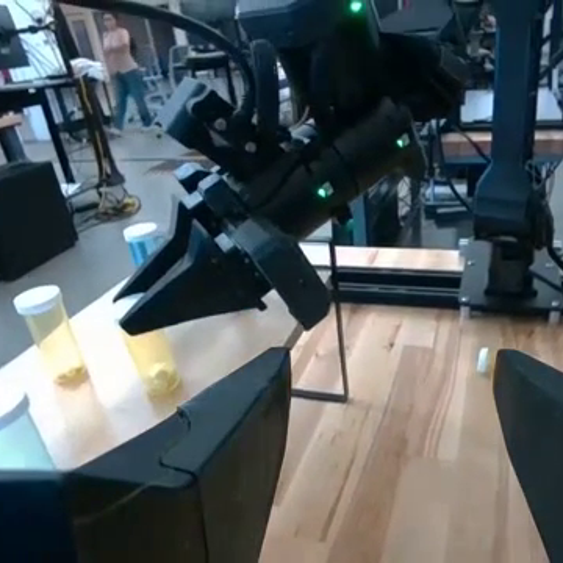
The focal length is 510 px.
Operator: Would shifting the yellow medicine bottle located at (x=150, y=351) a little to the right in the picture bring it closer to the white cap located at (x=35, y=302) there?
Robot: no
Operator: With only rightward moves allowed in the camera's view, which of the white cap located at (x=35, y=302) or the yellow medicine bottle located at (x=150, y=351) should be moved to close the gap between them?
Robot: the white cap
